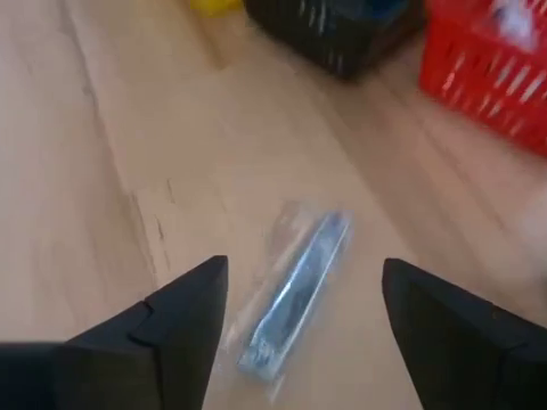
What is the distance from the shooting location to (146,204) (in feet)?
0.57

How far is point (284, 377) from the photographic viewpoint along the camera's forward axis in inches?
5.43

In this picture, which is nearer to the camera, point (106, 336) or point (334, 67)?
point (106, 336)

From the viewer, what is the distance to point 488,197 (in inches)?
7.15

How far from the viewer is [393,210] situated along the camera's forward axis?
6.95 inches

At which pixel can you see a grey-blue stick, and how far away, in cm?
(293, 289), 14.7 cm

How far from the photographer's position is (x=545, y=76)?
6.42 inches

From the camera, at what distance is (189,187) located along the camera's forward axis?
7.06 inches

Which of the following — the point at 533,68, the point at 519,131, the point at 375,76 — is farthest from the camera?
the point at 375,76

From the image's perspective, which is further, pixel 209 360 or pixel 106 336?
pixel 209 360

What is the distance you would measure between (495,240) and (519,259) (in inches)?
0.49

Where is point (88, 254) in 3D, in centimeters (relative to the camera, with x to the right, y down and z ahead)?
(-8.0, 2.2, 16.0)

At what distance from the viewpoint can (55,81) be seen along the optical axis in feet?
0.70

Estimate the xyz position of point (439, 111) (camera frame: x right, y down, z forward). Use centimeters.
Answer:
(9.6, -5.4, 21.1)

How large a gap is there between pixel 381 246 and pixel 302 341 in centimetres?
5.5

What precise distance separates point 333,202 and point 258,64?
0.10 meters

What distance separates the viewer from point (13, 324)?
0.14m

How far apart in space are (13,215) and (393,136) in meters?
0.19
